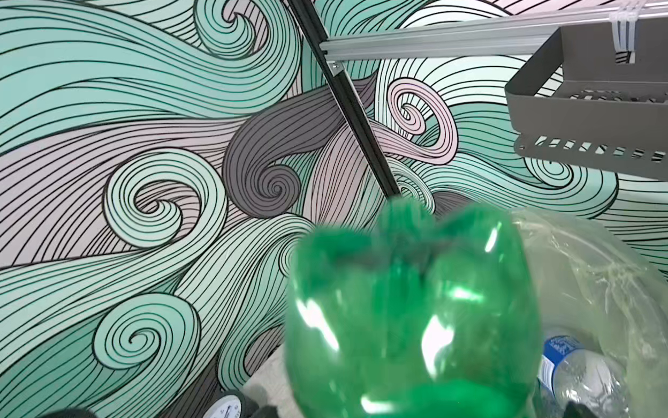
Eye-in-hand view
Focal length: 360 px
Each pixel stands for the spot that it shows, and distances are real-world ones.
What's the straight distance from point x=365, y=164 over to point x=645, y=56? Just about 25 in.
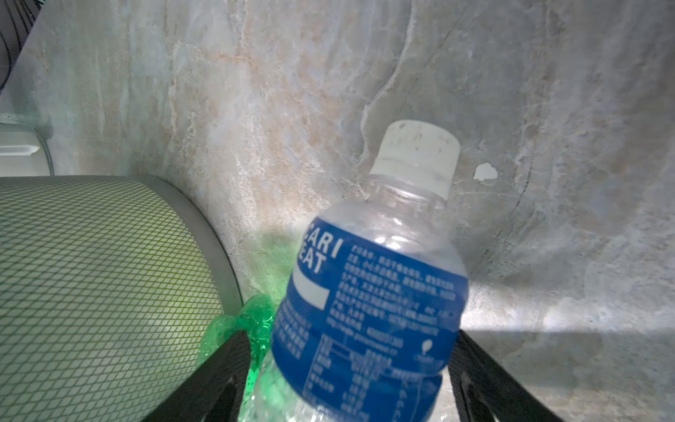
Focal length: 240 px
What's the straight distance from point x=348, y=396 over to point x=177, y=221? Just about 7 in.
